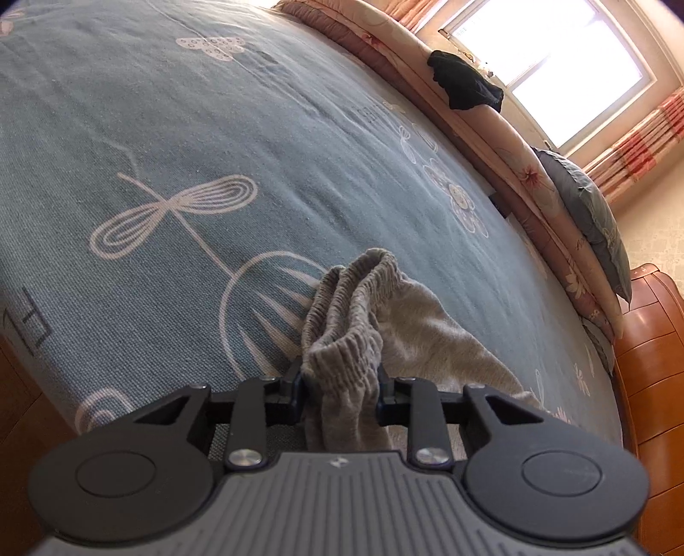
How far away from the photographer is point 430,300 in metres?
0.211

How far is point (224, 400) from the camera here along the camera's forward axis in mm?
89

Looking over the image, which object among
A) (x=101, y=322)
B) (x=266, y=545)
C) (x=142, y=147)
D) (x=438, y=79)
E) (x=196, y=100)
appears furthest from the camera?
(x=438, y=79)

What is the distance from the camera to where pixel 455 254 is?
372 mm

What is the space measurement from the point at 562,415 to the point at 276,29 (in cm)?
89.4

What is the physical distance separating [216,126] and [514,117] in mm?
2543

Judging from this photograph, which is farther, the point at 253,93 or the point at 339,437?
the point at 253,93

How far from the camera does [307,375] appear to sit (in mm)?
124

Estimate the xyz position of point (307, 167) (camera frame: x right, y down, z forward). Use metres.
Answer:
(-0.027, -0.105, 0.262)

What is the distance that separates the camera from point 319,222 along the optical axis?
9.21 inches

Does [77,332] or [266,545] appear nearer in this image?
[266,545]

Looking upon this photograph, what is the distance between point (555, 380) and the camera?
0.436 meters

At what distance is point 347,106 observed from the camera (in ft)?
1.370

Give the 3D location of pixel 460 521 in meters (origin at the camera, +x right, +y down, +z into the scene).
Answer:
(0.020, 0.038, 0.039)

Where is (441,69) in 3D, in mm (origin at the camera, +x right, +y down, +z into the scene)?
(287, -613, 701)

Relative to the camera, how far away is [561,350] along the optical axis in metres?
0.549

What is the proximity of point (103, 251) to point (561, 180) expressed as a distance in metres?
1.186

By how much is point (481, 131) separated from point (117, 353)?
1021 mm

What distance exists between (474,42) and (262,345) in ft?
8.944

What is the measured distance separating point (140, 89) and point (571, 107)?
2.848 metres

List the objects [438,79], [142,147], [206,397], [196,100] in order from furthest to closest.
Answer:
[438,79]
[196,100]
[142,147]
[206,397]

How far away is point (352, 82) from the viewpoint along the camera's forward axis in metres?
0.525

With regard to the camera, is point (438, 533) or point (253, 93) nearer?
point (438, 533)
